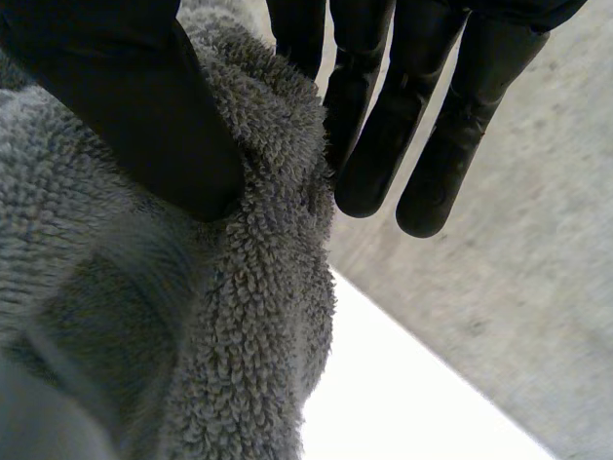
What's the depth of pixel (393, 382) in this frame? (in centimeters) Roughly is fine. 44 cm
quick q: pixel (590, 258) under 100 cm from the cam? (Y/N) Y
camera to pixel (563, 411) distance pls
(in centimeters) Roughly is fine. 51 cm
Range to pixel (592, 264)? (in centimeters) Roughly is fine. 49 cm
How far off is pixel (393, 382) from pixel (592, 264)? (in centimeters) Roughly is fine. 30 cm
Pixel (501, 258) is how far from the camera? (in centimeters) Roughly is fine. 54 cm
